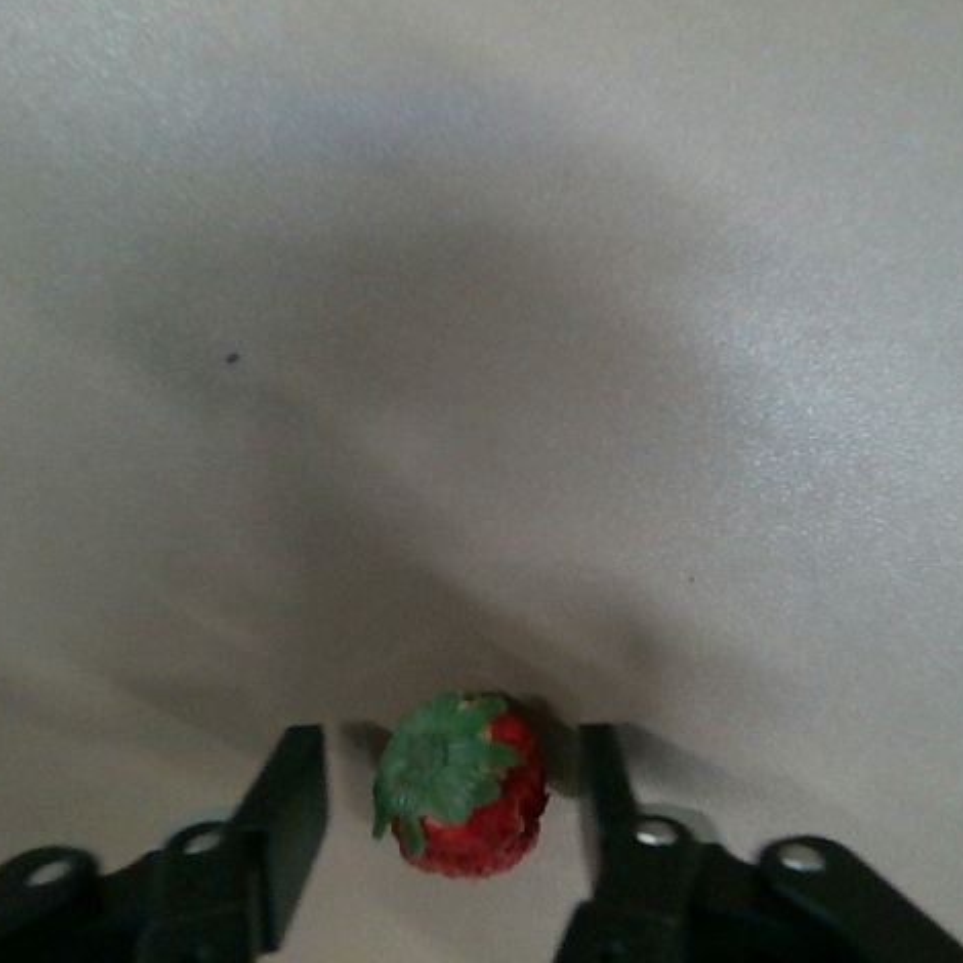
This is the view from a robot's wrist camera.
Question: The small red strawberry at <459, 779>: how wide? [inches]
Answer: 1.2

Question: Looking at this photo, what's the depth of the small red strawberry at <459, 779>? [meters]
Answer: 0.136

